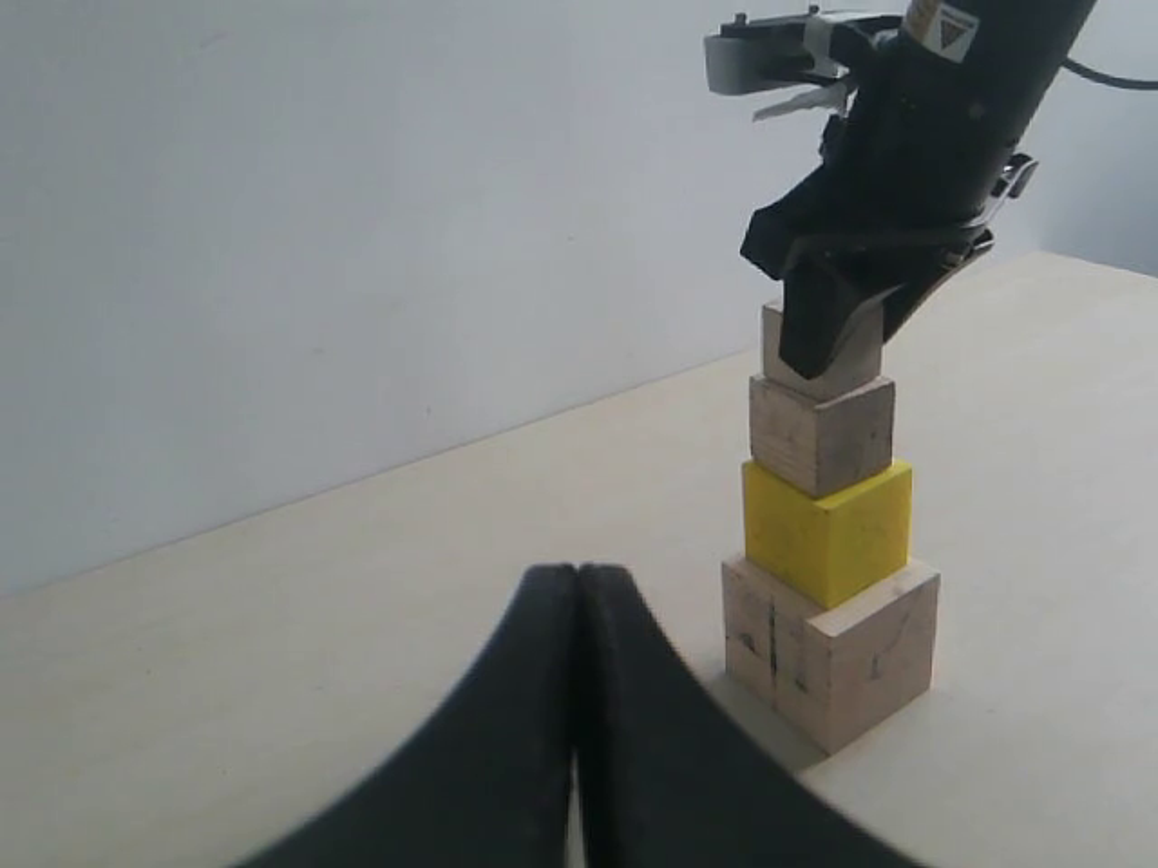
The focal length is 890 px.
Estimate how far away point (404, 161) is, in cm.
68.4
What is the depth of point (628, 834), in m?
0.062
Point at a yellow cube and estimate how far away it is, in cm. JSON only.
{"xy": [829, 547], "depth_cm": 43.1}
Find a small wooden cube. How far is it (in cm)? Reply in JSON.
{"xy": [822, 447], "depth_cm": 41.6}
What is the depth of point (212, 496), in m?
0.709
